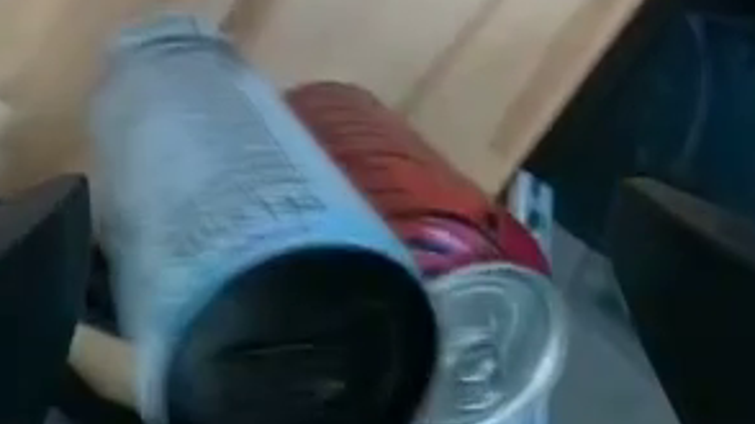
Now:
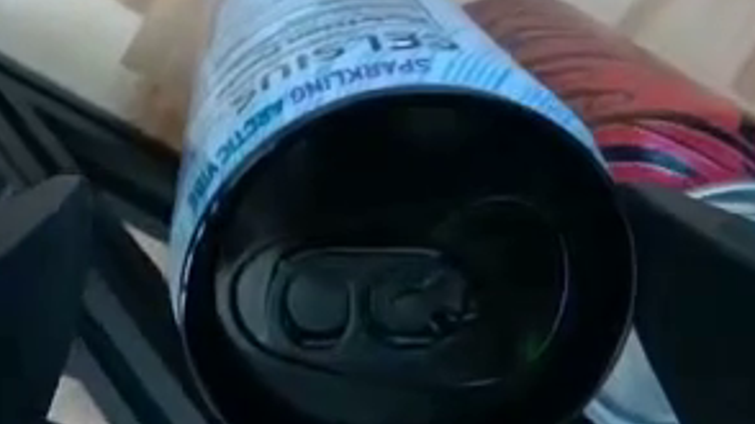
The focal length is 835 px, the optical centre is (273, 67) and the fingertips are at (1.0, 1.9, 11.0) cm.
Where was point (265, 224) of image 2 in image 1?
[213, 339]
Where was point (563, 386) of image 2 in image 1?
out of view
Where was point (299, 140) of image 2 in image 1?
[234, 285]
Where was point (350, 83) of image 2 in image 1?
[266, 244]
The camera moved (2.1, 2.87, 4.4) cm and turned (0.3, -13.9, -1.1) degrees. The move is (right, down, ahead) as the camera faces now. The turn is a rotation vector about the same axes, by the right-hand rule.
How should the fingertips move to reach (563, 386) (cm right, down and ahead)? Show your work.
Same point in image 1: out of view, so can't triangulate
Depth by eye ~ 10.1 cm
Right of the camera = (x - centre x) * depth / focal length = (563 - 273) * 10.1 / 835 = 3.5 cm
Down from the camera = (y - centre y) * depth / focal length = (386 - 67) * 10.1 / 835 = 3.9 cm
Offset = (right, down, depth) - fingertips = (3.5, 3.9, 10.1) - (1.0, 1.9, 11.0) = (2.5, 2.0, -0.9) cm
Between the fingers? maybe
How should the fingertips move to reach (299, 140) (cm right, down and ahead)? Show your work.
Same point in image 1: (234, 285)
Lens distortion: small
Corrected for the turn = (234, 285) rotated by (-0.3, 13.9, 1.1) degrees = (434, 295)
Shift in y = 295 - 140 = 155 px
Pixels from centre = 295 - 67 = 228 px
Depth = (focal length * move down - pixels from centre * move ahead) / shift = (835 * 2.87 - 228 * 4.4) / 155 = (2396.45 - 1003.2) / 155 = 1393.25 / 155 = 9.0 cm
Right of the camera = (x - centre x) * depth / focal length = (299 - 273) * 9.0 / 835 = 0.3 cm
Down from the camera = (y - centre y) * depth / focal length = (140 - 67) * 9.0 / 835 = 0.8 cm
Offset = (right, down, depth) - fingertips = (0.3, 0.8, 9.0) - (1.0, 1.9, 11.0) = (-0.7, -1.1, -2.0) cm
Between the fingers? maybe
